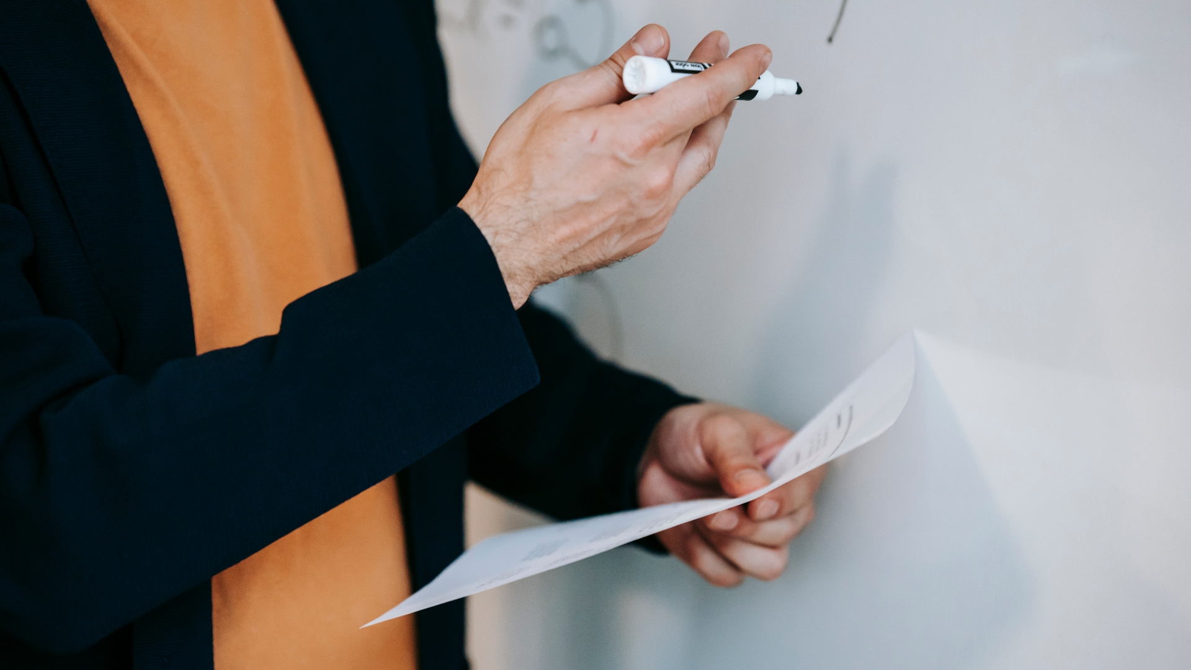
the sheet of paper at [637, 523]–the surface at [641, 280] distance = 27.5 centimeters
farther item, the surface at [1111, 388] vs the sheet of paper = The sheet of paper
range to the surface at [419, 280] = 41.3 centimeters
